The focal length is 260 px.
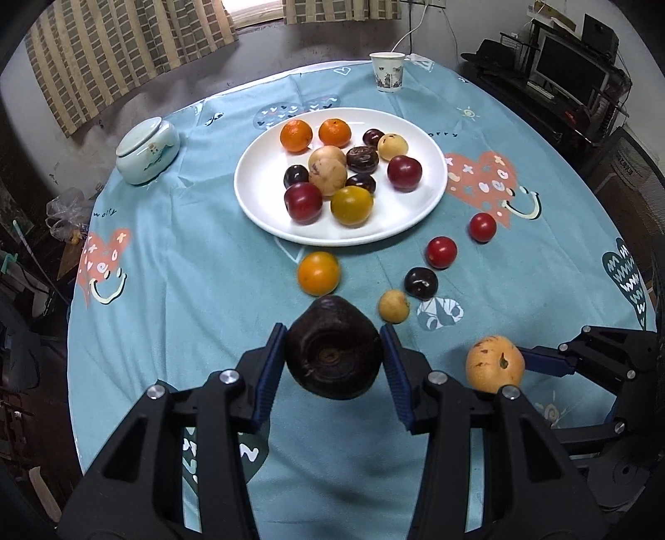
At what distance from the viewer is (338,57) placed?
0.865 meters

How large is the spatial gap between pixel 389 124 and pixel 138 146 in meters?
0.413

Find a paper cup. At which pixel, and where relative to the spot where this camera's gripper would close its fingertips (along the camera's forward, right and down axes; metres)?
(387, 72), offset (0.261, 0.110, -0.412)

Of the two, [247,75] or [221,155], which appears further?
[247,75]

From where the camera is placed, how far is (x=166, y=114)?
0.815 m

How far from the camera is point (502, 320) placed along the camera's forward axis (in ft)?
0.674

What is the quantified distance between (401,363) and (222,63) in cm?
117.5

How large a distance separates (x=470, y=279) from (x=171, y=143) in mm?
503

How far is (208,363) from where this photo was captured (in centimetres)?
20.4

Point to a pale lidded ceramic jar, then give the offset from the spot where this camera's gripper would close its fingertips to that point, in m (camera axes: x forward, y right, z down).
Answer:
(148,150), offset (0.187, -0.311, -0.225)

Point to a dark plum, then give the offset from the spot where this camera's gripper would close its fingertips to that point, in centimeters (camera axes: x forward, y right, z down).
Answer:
[421,283], offset (8.3, 7.8, -1.7)

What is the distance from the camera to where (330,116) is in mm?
346

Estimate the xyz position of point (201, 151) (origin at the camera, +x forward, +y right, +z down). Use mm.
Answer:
(376, -229, -197)

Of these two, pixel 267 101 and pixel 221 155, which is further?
pixel 267 101

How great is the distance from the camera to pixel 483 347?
0.449 feet

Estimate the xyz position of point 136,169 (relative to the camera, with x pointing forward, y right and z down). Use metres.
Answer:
(0.325, -0.339, -0.163)

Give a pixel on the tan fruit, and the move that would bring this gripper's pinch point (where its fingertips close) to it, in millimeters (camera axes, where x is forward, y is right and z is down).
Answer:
(495, 364), offset (-2, 103, 29)

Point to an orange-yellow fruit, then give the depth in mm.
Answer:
[319, 273], 215 mm

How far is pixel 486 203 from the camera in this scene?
0.896 ft

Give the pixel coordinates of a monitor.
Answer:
[574, 79]

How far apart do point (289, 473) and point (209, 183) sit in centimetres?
36.1

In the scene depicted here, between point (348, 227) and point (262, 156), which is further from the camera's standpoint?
point (262, 156)

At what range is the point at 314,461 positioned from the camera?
0.159 meters
